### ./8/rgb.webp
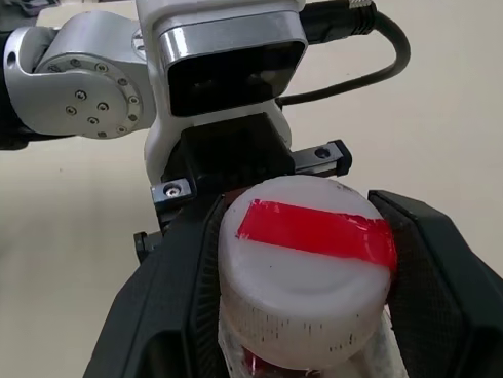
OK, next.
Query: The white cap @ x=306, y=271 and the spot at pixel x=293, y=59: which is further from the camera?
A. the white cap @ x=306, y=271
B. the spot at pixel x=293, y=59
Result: B. the spot at pixel x=293, y=59
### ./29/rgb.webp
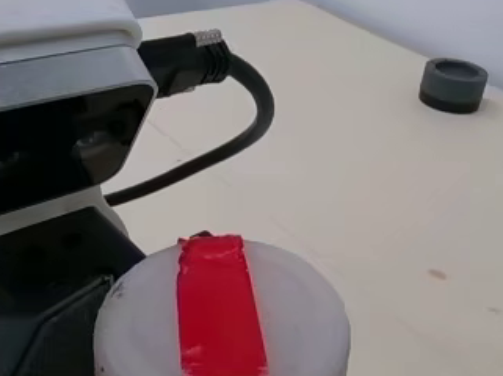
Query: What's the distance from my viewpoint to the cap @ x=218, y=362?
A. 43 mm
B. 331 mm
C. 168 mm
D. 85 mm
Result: D. 85 mm
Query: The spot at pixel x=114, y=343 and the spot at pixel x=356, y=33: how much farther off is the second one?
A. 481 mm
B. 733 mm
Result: B. 733 mm
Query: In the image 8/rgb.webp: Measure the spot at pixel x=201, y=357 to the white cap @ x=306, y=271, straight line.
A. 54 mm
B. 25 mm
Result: B. 25 mm
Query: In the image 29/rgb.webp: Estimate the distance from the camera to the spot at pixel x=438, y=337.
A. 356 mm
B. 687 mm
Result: A. 356 mm
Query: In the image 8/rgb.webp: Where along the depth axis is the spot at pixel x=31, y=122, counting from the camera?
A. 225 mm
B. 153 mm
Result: A. 225 mm
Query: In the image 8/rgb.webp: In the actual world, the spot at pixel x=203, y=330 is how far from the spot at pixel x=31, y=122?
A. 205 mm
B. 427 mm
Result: A. 205 mm
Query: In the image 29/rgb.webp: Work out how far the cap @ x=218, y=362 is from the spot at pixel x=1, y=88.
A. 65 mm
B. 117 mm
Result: A. 65 mm
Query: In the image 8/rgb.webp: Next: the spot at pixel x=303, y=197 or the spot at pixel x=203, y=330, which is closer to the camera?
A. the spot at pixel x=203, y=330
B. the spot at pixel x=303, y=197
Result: A. the spot at pixel x=203, y=330
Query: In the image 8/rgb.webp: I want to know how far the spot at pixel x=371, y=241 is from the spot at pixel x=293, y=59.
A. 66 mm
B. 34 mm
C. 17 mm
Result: A. 66 mm
